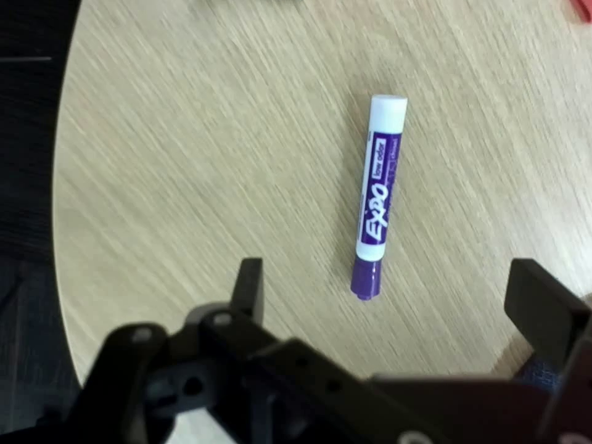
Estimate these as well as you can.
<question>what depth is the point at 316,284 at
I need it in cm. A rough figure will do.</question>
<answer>29 cm</answer>
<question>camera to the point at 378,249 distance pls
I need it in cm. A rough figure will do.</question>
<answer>27 cm</answer>
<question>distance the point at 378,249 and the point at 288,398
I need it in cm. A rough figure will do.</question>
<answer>19 cm</answer>
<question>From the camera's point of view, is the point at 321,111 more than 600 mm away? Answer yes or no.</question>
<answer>no</answer>
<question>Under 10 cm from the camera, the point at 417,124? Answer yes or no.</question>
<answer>no</answer>
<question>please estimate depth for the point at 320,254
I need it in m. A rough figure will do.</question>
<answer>0.29 m</answer>
